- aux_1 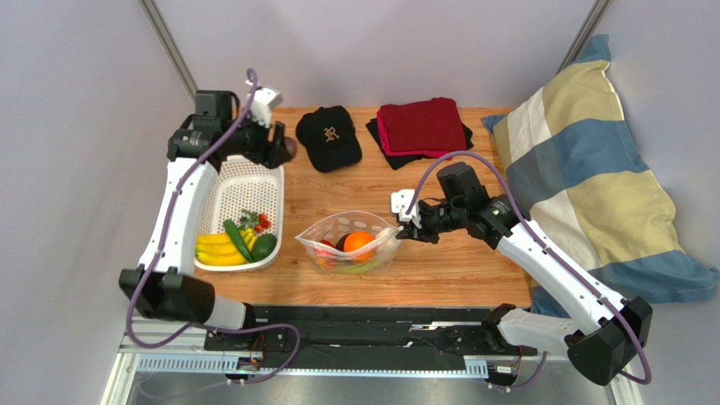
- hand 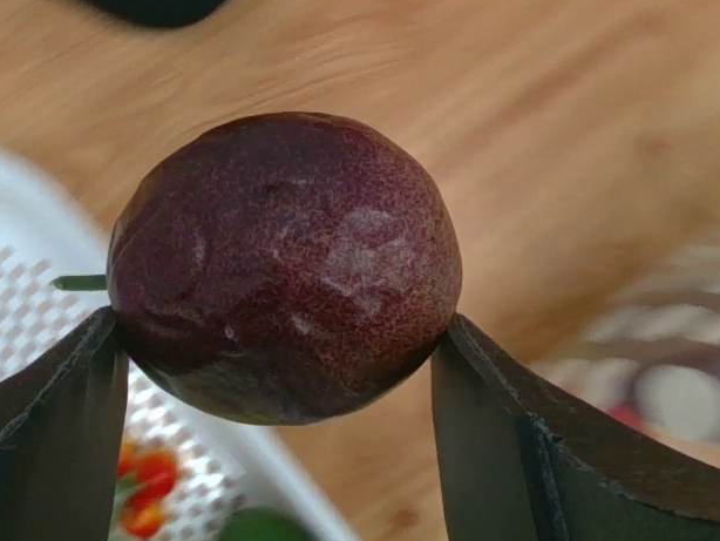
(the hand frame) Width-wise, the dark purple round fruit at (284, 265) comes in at 6.2 cm.
